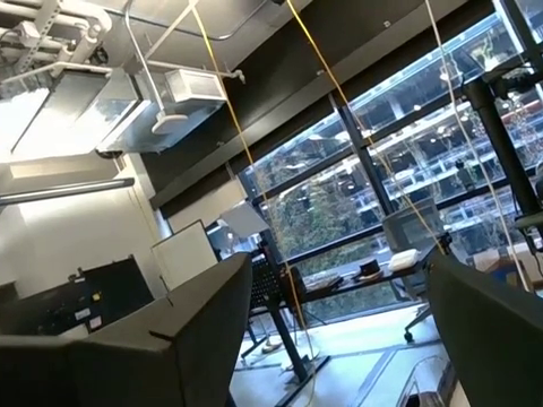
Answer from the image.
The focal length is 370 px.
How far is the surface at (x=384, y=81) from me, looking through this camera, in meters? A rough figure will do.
3.01 meters.
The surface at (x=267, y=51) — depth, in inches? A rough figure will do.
134 inches.
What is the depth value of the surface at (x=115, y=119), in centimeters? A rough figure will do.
319 centimeters.
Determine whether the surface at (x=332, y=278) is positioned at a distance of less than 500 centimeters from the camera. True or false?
True.
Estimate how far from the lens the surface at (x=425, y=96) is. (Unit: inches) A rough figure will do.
113 inches.
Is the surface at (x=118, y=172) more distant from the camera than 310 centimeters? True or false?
True.
